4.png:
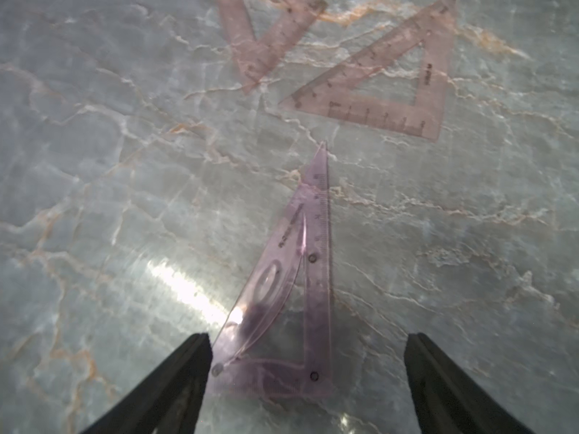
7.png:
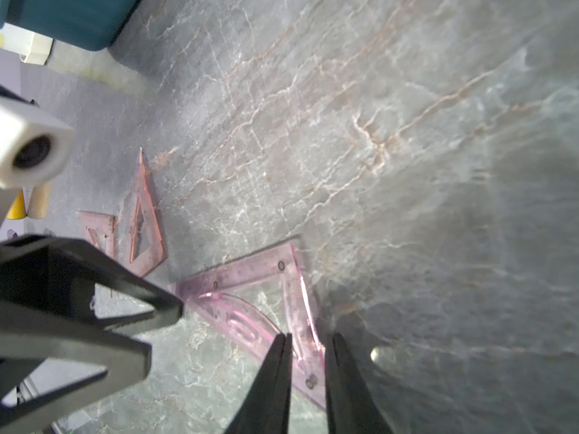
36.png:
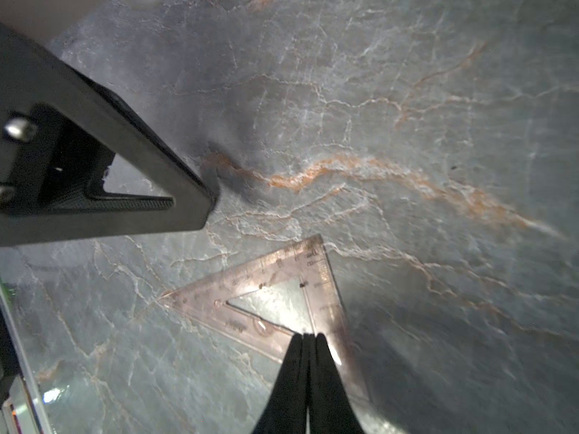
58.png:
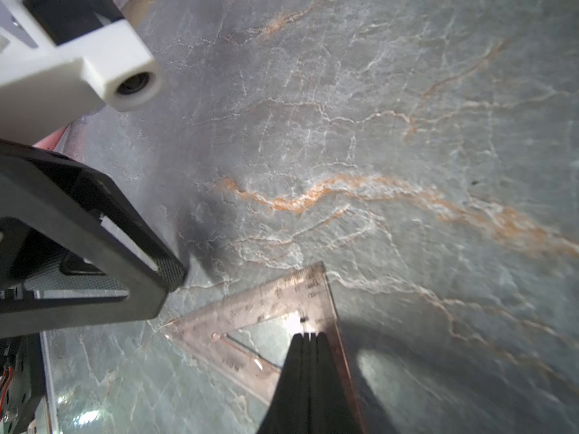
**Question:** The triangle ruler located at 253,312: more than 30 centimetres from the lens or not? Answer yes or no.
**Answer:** no

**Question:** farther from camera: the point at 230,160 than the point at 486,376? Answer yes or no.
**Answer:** yes

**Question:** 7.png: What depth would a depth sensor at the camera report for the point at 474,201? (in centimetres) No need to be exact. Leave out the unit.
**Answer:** 7

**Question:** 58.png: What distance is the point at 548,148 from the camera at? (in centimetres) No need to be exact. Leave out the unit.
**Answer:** 7

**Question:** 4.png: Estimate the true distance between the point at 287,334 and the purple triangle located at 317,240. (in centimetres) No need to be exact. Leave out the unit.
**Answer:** 5

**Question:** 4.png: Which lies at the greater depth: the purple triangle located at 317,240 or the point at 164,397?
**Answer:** purple triangle located at 317,240

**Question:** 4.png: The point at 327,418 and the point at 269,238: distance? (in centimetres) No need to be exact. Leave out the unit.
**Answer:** 8

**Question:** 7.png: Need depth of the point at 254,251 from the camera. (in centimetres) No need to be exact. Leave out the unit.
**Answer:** 13

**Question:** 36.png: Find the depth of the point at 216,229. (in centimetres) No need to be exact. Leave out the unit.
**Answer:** 15

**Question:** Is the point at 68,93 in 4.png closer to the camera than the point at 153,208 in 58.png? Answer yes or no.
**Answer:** yes

